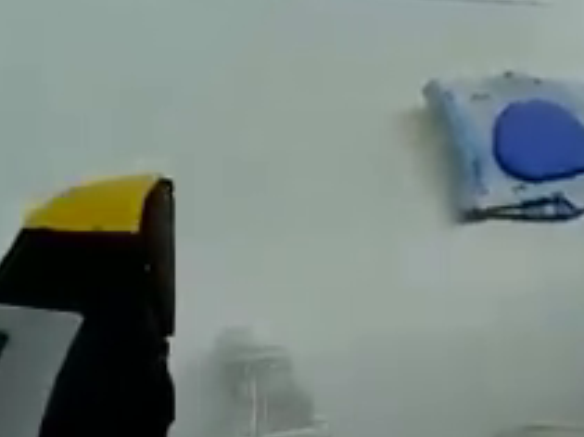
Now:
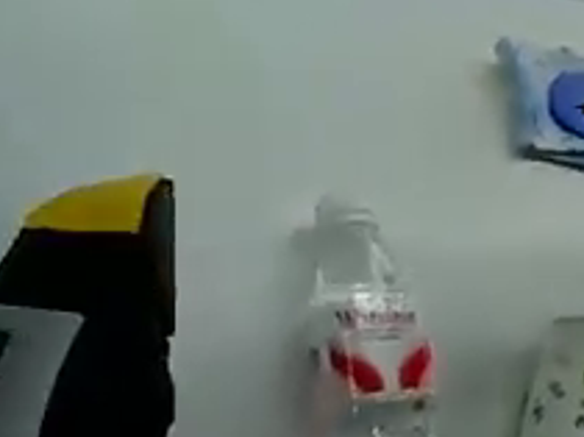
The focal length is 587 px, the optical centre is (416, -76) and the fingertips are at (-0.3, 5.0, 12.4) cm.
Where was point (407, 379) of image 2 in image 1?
out of view
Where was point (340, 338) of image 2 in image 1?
out of view
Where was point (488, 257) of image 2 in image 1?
[434, 351]
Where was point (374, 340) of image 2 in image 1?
out of view
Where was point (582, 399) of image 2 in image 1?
out of view
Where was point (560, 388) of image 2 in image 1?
out of view
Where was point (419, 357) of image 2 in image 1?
out of view
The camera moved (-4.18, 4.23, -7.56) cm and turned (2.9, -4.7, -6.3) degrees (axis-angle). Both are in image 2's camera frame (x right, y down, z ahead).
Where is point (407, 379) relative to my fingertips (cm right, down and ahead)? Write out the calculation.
In image 1: out of view, so can't triangulate
Depth ≈ 19.3 cm
Right of the camera ≈ -0.4 cm
Down from the camera ≈ 19.2 cm
Offset = (right, down, depth) - fingertips = (-0.4, 19.2, 19.3) - (-0.3, 5.0, 12.4) = (-0.1, 14.2, 6.9) cm
Between the fingers? no
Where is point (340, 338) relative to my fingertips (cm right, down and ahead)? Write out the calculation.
In image 1: out of view, so can't triangulate
Depth ≈ 20.4 cm
Right of the camera ≈ -3.2 cm
Down from the camera ≈ 17.7 cm
Offset = (right, down, depth) - fingertips = (-3.2, 17.7, 20.4) - (-0.3, 5.0, 12.4) = (-2.9, 12.7, 8.0) cm
Between the fingers? no
